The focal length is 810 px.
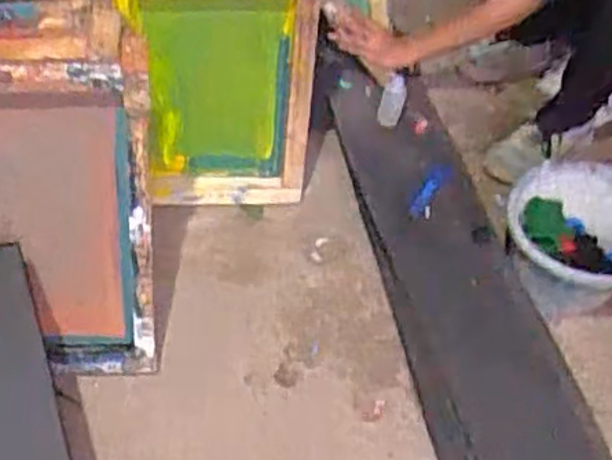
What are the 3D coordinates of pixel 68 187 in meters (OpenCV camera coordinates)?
(-0.310, -0.055, 1.024)

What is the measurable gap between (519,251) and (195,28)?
56.7cm

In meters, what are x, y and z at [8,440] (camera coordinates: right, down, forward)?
(-0.414, 0.293, 1.075)

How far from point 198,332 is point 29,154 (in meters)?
0.369

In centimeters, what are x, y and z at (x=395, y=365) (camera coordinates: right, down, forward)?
(13.1, 20.4, 122.4)

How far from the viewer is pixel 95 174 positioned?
1.023 meters

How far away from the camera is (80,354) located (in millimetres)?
1126

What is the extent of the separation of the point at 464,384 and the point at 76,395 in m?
0.568

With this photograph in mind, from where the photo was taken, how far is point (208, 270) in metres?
1.251

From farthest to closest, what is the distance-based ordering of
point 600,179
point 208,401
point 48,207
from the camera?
point 600,179 → point 208,401 → point 48,207

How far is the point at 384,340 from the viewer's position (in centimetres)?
124.8

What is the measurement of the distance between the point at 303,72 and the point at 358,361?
45.4 cm

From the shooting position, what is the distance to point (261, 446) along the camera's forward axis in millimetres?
1116

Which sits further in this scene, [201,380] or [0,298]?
[201,380]

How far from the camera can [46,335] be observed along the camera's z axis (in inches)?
43.72

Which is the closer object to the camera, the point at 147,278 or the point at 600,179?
the point at 147,278

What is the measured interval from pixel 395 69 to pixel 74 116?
0.646 m

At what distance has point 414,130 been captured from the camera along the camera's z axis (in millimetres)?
1422

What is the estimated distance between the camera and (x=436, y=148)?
4.630 feet

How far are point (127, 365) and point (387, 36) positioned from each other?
737mm

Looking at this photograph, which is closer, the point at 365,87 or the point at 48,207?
the point at 48,207

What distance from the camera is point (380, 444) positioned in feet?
3.740

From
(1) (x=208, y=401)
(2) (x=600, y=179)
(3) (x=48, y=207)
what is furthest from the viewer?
(2) (x=600, y=179)
